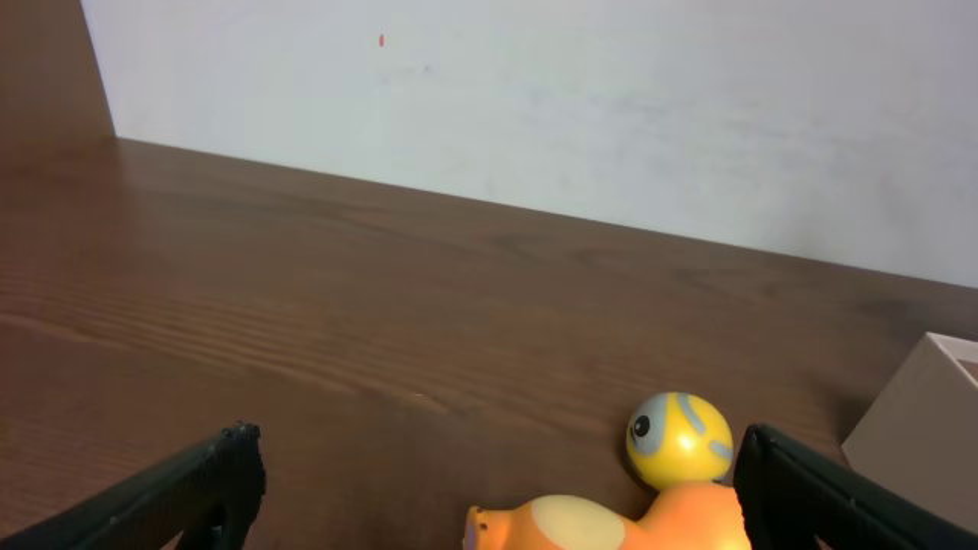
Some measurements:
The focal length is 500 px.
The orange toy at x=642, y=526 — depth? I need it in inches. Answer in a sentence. The orange toy at x=642, y=526 has a depth from the camera of 8.8 in.
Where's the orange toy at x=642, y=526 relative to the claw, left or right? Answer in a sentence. To bring the tool in line with the orange toy at x=642, y=526, nudge it right.
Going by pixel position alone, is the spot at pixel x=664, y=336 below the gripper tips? No.
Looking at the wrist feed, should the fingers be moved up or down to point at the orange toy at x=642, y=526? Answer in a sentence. In the camera picture, the jaws need to travel toward the orange toy at x=642, y=526 by going down.
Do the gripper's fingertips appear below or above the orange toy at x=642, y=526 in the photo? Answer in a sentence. In the photo, the gripper's fingertips are above the orange toy at x=642, y=526.
